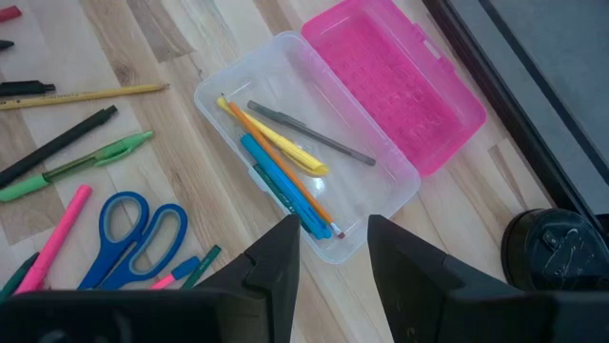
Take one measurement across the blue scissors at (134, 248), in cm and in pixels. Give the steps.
True span ≈ 6.2 cm
Edges: (99, 238), (170, 259)
Span in pixels = √((170 − 99)² + (259 − 238)²) = 74 px
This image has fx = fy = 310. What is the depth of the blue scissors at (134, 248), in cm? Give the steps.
Distance = focal length × true span / span in pixels = 310 × 6.2 / 74 = 26.0 cm
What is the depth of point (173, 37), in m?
0.336
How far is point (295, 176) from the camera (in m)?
0.315
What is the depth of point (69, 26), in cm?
31.4
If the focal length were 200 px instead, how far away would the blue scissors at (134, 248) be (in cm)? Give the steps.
Distance = focal length × true span / span in pixels = 200 × 6.2 / 74 = 16.8 cm
